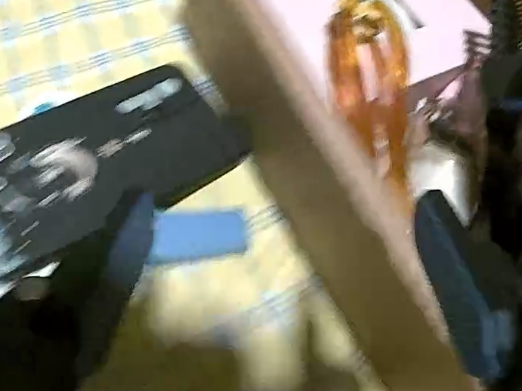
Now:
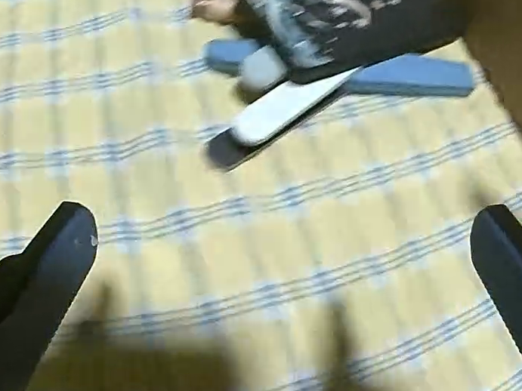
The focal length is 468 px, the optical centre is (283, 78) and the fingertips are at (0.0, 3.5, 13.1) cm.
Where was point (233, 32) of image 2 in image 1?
out of view
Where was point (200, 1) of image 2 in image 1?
out of view
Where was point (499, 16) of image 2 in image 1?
[280, 134]
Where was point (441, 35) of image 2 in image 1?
[204, 170]
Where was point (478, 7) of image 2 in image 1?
[259, 119]
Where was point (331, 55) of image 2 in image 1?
[25, 253]
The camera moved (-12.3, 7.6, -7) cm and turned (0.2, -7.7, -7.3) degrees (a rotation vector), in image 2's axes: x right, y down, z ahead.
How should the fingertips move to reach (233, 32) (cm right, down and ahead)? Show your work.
Match in image 1: out of view, so can't triangulate
Depth by eye ≈ 29.4 cm
Right of the camera = (x − centre x) × depth / focal length = (233 − 283) × 29.4 / 468 = -3.1 cm
Down from the camera = (y − centre y) × depth / focal length = (32 − 78) × 29.4 / 468 = -2.9 cm
Offset = (right, down, depth) − fingertips = (-3.1, -2.9, 29.4) − (0.0, 3.5, 13.1) = (-3.1, -6.4, 16.3) cm
Between the fingers? no
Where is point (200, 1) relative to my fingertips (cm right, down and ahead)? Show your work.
Match in image 1: out of view, so can't triangulate
Depth by eye ≈ 28.9 cm
Right of the camera ≈ -5.2 cm
Down from the camera ≈ -4.9 cm
Offset = (right, down, depth) − fingertips = (-5.2, -4.9, 28.9) − (0.0, 3.5, 13.1) = (-5.2, -8.4, 15.8) cm
Between the fingers? no
